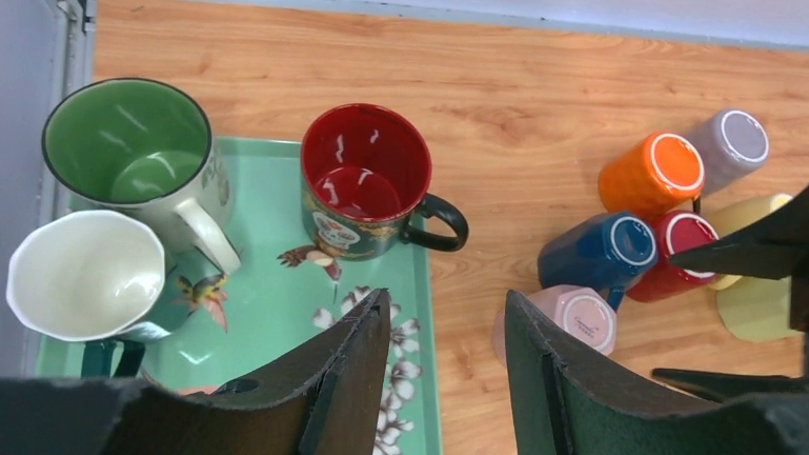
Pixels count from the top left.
1. Seen from the wrist camera, if a straight sideways move brings the gripper against the mug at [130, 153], which side of the mug, left or right, stays untouched?
left
2. Which edge of the photo, left or right, is the mug nearer to?
left
